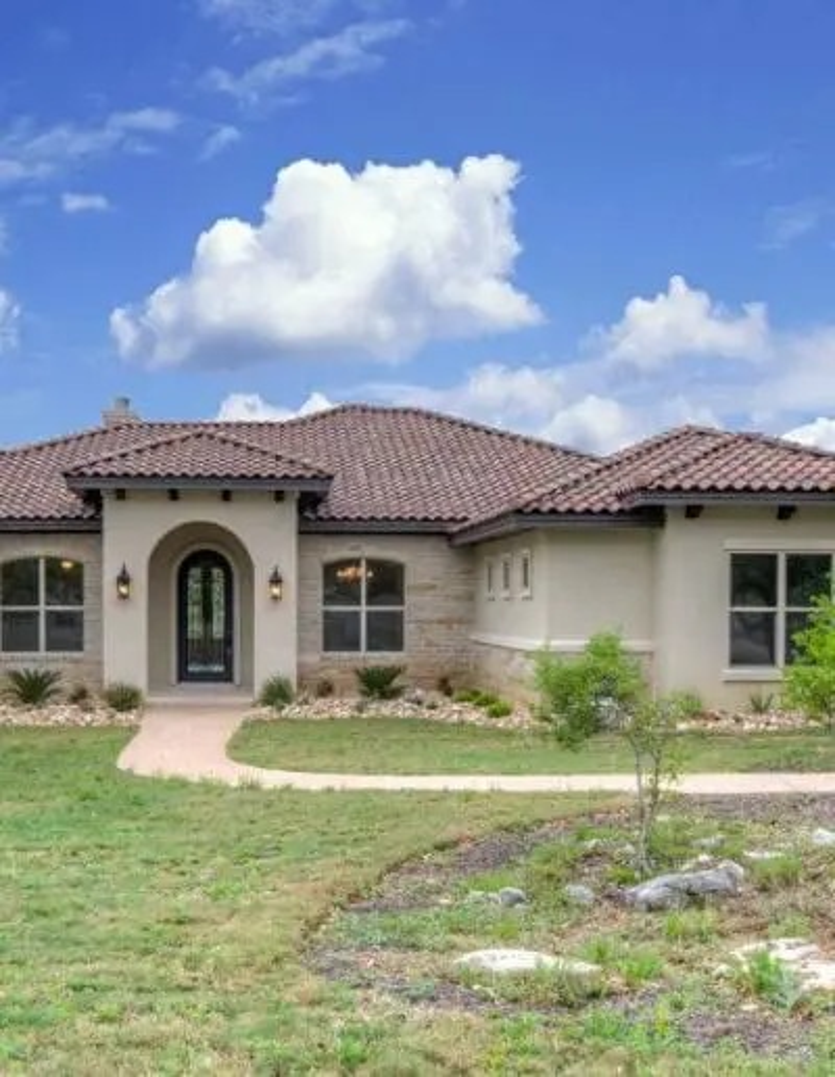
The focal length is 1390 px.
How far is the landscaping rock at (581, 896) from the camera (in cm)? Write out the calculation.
Opposite edges: (563, 890), (596, 898)
True size ≈ 21.0 cm
Apparent size = √((596 - 563)² + (898 - 890)²) = 34 px
Distance = focal length · true size / apparent size = 1390 · 21.0 / 34 = 858.5 cm
